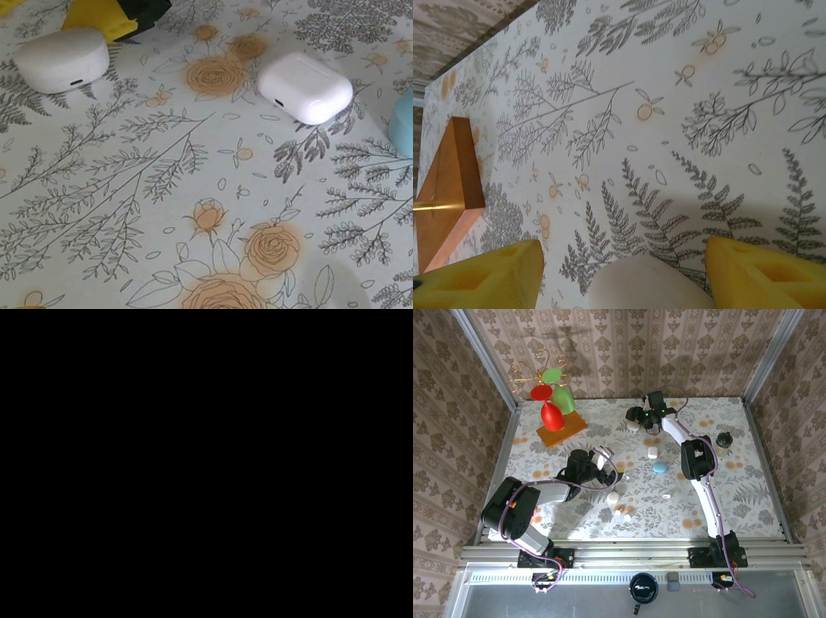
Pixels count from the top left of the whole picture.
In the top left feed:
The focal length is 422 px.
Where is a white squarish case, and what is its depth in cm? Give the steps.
Pixel: (305, 86)
Edge pixels: (265, 65), (341, 110)
Apparent span = √((341 - 265)² + (110 - 65)²) = 88 px
Real span ≈ 5.7 cm
Depth = focal length × real span / apparent span = 422 × 5.7 / 88 = 27.3 cm
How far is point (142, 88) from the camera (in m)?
0.291
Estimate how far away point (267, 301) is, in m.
0.193
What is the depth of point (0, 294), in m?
0.195
